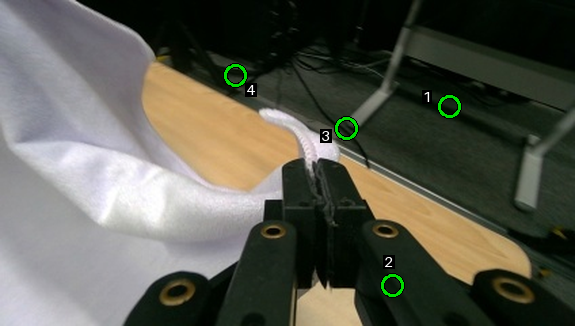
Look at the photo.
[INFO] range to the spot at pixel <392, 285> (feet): 0.2
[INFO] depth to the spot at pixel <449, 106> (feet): 5.3
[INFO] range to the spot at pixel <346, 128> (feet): 4.7
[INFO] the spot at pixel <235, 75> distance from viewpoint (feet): 5.4
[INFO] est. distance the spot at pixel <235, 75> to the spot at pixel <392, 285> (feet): 5.5
